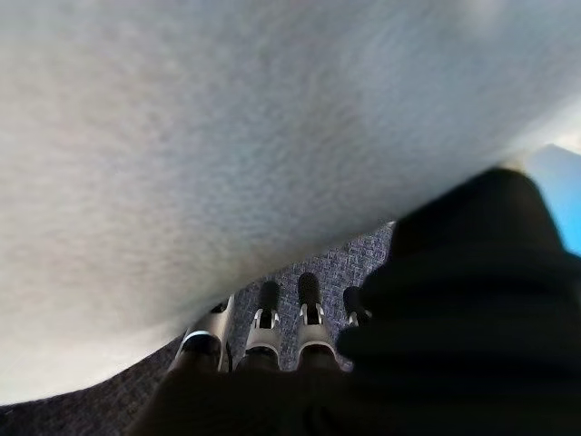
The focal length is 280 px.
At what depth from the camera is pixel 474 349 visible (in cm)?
4.2

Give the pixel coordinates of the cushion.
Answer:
[227,136]
